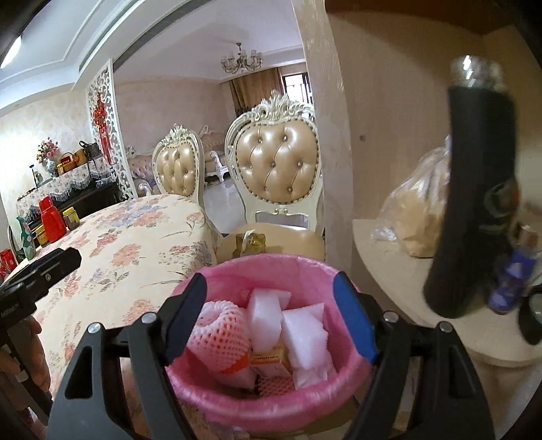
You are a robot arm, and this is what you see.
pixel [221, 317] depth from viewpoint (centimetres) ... 21.3
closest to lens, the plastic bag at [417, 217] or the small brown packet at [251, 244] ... plastic bag
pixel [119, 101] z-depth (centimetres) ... 243.6
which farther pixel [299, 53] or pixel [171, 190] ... pixel [299, 53]
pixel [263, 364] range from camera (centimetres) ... 24.3
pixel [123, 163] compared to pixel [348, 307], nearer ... pixel [348, 307]
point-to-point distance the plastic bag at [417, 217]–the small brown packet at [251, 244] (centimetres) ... 55.1
